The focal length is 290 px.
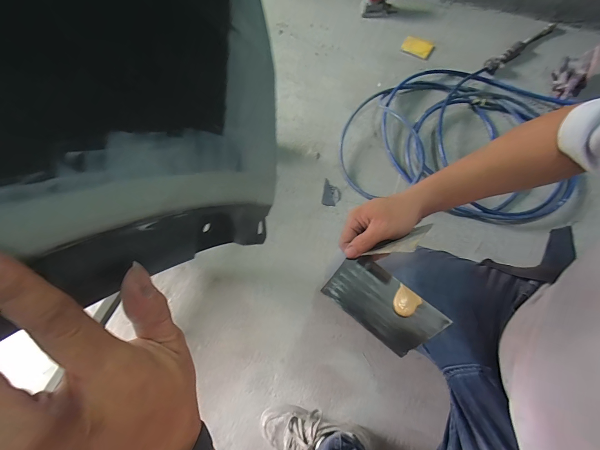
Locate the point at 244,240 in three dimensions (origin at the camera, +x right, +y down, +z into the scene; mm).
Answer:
(-54, 15, 276)

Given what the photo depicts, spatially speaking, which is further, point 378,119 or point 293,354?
point 378,119

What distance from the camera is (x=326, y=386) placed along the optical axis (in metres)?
0.767

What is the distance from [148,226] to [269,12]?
3.994ft

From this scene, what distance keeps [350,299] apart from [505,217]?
755 millimetres

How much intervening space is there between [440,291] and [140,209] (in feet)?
1.576

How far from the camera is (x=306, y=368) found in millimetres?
784

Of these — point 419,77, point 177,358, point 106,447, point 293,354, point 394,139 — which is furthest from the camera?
point 419,77

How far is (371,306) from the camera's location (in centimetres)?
37.0

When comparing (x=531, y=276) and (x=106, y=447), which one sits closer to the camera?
(x=106, y=447)

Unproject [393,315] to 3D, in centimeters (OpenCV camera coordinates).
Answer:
(11.8, 11.3, 36.5)

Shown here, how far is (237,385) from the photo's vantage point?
78.5cm

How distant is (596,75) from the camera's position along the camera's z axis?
1119 millimetres

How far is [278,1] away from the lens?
1094 millimetres

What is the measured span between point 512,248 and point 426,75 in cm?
69.9

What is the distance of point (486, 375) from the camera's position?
42.4 cm

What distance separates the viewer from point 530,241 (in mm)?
869

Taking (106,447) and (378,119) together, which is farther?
(378,119)

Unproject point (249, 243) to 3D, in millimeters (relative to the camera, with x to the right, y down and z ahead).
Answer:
(-49, 17, 283)

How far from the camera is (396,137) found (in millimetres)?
960

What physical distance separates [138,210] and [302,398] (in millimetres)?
767

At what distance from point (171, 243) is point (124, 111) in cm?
21.3

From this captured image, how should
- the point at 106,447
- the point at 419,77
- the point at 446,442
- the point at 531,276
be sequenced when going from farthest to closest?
the point at 419,77, the point at 531,276, the point at 446,442, the point at 106,447
